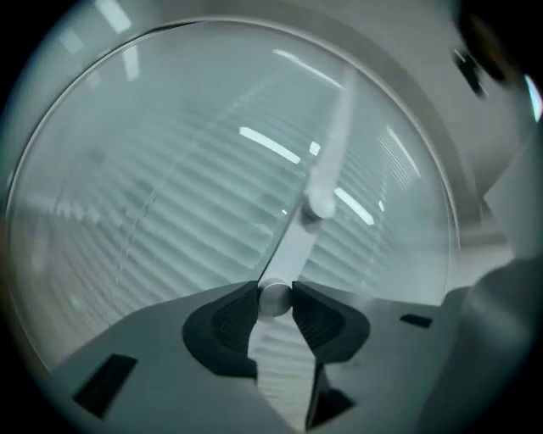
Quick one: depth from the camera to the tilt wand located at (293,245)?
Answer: 0.117 m.
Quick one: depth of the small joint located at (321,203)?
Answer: 0.116 m.
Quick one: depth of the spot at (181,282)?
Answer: 0.123 m.
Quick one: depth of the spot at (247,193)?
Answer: 0.162 m.
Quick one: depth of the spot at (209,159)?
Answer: 0.159 m.
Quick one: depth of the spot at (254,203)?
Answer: 0.161 m.
